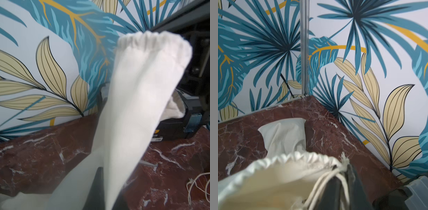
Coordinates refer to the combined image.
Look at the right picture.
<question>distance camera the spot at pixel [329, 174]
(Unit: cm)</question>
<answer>Approximately 8.1 centimetres.</answer>
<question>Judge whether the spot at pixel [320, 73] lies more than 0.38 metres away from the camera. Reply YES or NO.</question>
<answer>YES</answer>
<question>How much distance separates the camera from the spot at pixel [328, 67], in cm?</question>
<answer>Roughly 60.4 centimetres.</answer>
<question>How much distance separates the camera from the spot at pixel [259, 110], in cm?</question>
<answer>Around 75.1 centimetres.</answer>
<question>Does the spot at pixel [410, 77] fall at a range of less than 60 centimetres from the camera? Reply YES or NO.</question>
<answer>YES</answer>
